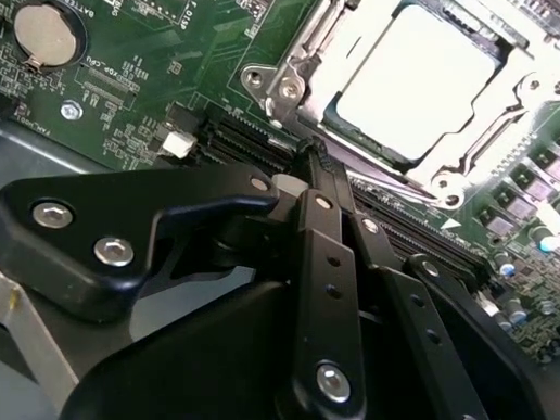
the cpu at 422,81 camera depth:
14.4 centimeters.
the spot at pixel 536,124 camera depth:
15.8 centimeters.
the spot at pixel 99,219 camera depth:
8.0 centimeters.
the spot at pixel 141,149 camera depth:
17.0 centimeters.
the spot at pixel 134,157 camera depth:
17.2 centimeters.
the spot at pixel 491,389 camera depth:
9.5 centimeters.
